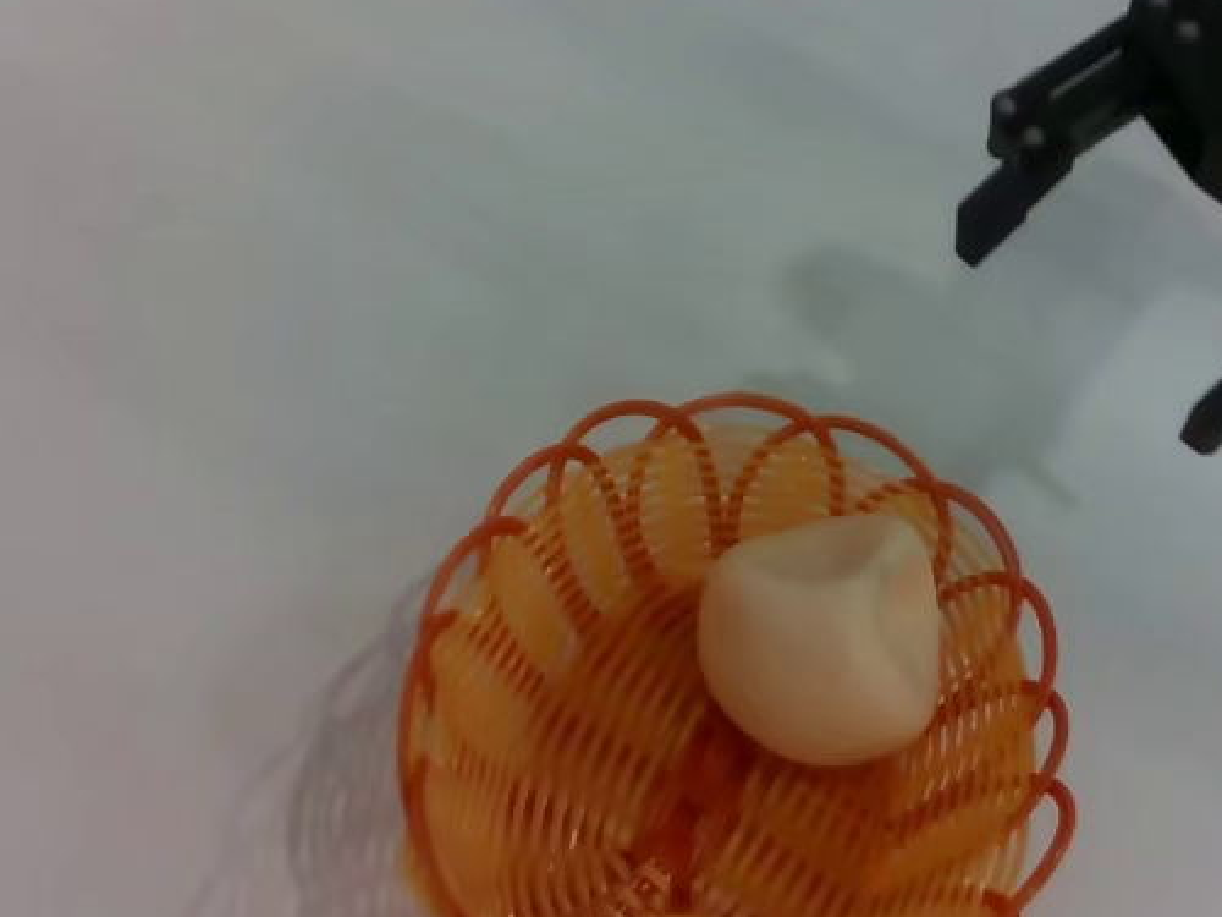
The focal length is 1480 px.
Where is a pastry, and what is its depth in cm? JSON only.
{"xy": [817, 639], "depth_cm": 30.4}
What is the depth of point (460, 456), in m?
0.392
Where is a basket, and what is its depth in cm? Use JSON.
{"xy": [531, 810], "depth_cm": 29.8}
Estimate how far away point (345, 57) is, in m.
0.511
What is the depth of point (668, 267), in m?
0.483
